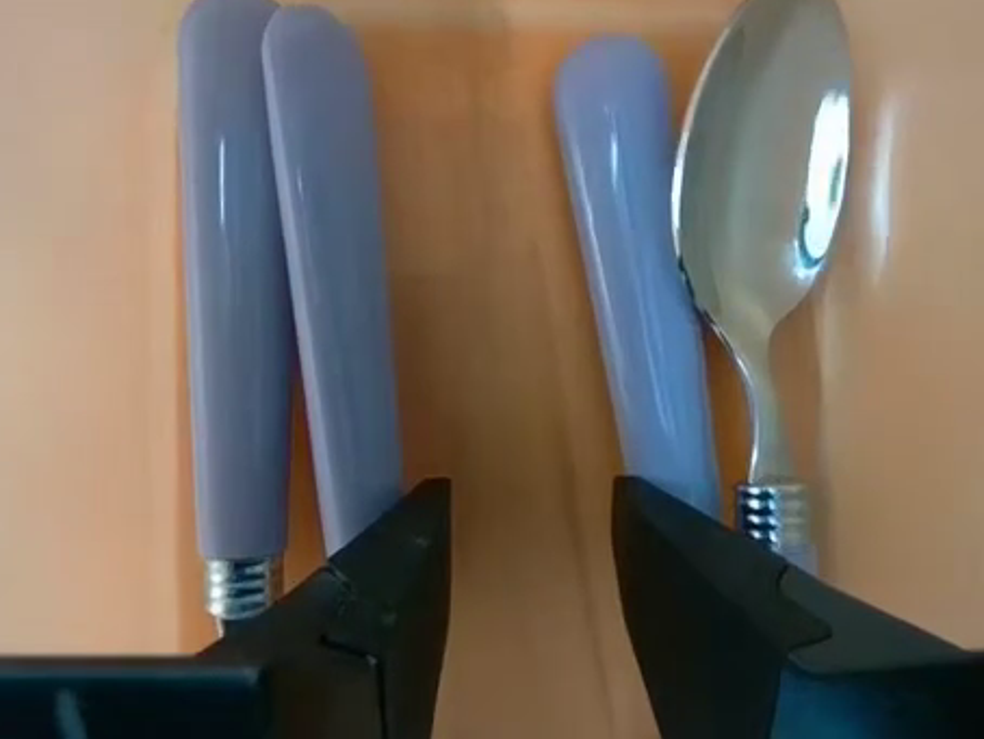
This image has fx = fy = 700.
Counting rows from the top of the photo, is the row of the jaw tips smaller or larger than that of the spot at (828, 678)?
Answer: smaller
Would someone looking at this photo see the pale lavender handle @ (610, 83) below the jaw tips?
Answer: no
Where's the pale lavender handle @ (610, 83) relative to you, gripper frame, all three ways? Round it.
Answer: 1 cm right; 6 cm up; 1 cm forward
